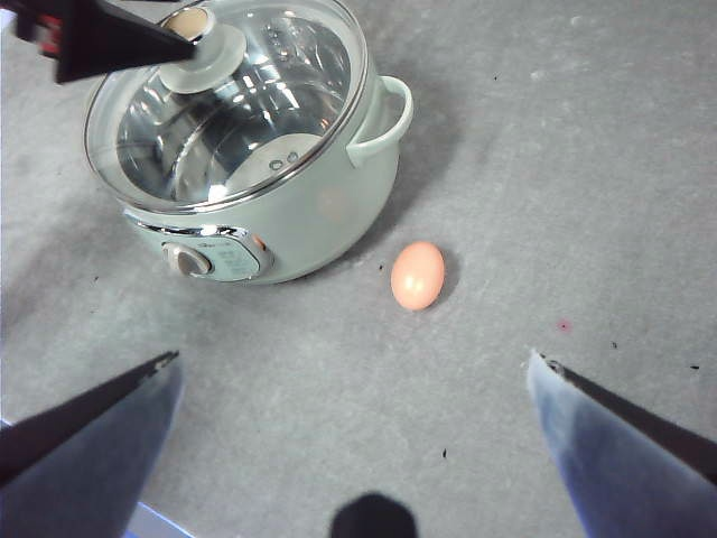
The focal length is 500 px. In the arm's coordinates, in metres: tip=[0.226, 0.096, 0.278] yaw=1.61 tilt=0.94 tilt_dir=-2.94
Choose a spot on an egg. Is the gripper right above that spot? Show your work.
Egg: at (419, 268)
Spot straight below the gripper: (443, 497)
Gap right in the image ≈ -0.004 m
Gap up in the image ≈ 0.160 m
Image right, in the arm's axes = (cos(yaw), sin(yaw)) = (cos(1.61), sin(1.61)) = (-0.039, 0.999)
Image up, in the arm's axes = (-sin(yaw), cos(yaw)) = (-0.999, -0.039)
Move = gap right × image right + gap up × image up = -0.004 × (-0.039, 0.999) + 0.160 × (-0.999, -0.039) = (-0.160, -0.010) m
Target = tip + move = (0.226, 0.096) + (-0.160, -0.010) = (0.066, 0.086) m
Length of the move = √((-0.160)² + (-0.010)²) = 0.160 m
Lined up (within 0.02 m)? 0.160 ≥ 0.02, so no
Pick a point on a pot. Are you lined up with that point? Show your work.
Pot: at (248, 156)
Spot straight below the gripper: (443, 497)
Gap right in the image ≈ -0.178 m
Gap up in the image ≈ 0.327 m
Image right, in the arm's axes = (cos(yaw), sin(yaw)) = (cos(1.61), sin(1.61)) = (-0.039, 0.999)
Image up, in the arm's axes = (-sin(yaw), cos(yaw)) = (-0.999, -0.039)
Move = gap right × image right + gap up × image up = -0.178 × (-0.039, 0.999) + 0.327 × (-0.999, -0.039) = (-0.320, -0.191) m
Target = tip + move = (0.226, 0.096) + (-0.320, -0.191) = (-0.094, -0.095) m
Length of the move = √((-0.320)² + (-0.191)²) = 0.373 m
Lined up (within 0.02 m)? 0.373 ≥ 0.02, so no
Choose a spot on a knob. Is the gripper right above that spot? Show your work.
Knob: at (185, 262)
Spot straight below the gripper: (443, 497)
Gap right in the image ≈ -0.183 m
Gap up in the image ≈ 0.161 m
Image right, in the arm's axes = (cos(yaw), sin(yaw)) = (cos(1.61), sin(1.61)) = (-0.039, 0.999)
Image up, in the arm's axes = (-sin(yaw), cos(yaw)) = (-0.999, -0.039)
Move = gap right × image right + gap up × image up = -0.183 × (-0.039, 0.999) + 0.161 × (-0.999, -0.039) = (-0.154, -0.189) m
Target = tip + move = (0.226, 0.096) + (-0.154, -0.189) = (0.072, -0.093) m
Length of the move = √((-0.154)² + (-0.189)²) = 0.244 m
Lined up (within 0.02 m)? 0.244 ≥ 0.02, so no
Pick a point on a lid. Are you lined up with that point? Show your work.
Lid: at (199, 133)
Spot straight below the gripper: (443, 497)
Gap right in the image ≈ -0.212 m
Gap up in the image ≈ 0.328 m
Image right, in the arm's axes = (cos(yaw), sin(yaw)) = (cos(1.61), sin(1.61)) = (-0.039, 0.999)
Image up, in the arm's axes = (-sin(yaw), cos(yaw)) = (-0.999, -0.039)
Move = gap right × image right + gap up × image up = -0.212 × (-0.039, 0.999) + 0.328 × (-0.999, -0.039) = (-0.319, -0.225) m
Target = tip + move = (0.226, 0.096) + (-0.319, -0.225) = (-0.093, -0.129) m
Length of the move = √((-0.319)² + (-0.225)²) = 0.390 m
Lined up (within 0.02 m)? 0.390 ≥ 0.02, so no
